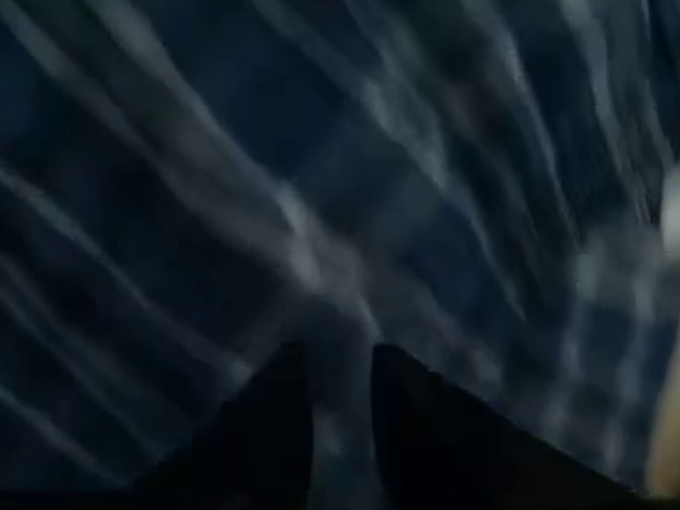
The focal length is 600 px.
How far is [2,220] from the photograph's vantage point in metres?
0.122

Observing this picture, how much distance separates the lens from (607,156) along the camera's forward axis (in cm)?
19.2

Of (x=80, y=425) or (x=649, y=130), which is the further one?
(x=649, y=130)

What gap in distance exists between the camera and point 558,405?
19.0 cm

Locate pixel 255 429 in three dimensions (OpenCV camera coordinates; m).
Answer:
(-0.010, 0.021, 0.070)

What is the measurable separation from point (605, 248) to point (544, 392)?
5.0 cm

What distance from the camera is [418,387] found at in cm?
8.5

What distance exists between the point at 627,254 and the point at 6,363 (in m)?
0.183

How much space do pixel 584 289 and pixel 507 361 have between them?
1.39 inches

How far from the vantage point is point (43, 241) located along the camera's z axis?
126 mm

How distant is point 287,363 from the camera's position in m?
0.094

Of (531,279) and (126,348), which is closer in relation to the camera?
(126,348)

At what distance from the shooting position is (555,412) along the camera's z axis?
19.0 centimetres

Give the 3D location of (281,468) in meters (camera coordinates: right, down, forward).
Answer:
(-0.006, 0.022, 0.061)

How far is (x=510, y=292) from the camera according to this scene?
182mm

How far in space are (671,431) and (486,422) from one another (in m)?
0.172

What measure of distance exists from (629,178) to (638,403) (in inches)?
2.88

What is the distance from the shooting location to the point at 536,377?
0.615 ft

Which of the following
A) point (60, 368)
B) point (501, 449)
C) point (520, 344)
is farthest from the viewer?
point (520, 344)

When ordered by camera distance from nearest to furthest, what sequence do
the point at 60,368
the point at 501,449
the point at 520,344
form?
the point at 501,449 → the point at 60,368 → the point at 520,344

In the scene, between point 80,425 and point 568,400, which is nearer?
point 80,425

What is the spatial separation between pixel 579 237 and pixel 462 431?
0.136 metres

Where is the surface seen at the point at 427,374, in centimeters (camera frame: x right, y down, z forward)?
(1.3, 1.8, 9.1)
